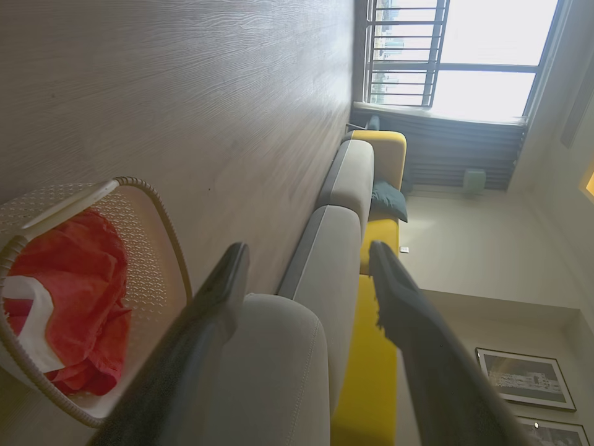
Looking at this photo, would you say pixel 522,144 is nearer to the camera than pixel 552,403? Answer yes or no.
no
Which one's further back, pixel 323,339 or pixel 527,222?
It's pixel 527,222.
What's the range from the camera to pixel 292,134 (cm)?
Pixel 292,134 sits about 149 centimetres away.
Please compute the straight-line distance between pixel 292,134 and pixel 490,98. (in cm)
It's about 309 centimetres.
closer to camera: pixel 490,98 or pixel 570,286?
Going with pixel 570,286.
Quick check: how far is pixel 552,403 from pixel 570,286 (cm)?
103 centimetres
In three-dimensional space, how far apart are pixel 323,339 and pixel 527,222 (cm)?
It comes to 345 centimetres.
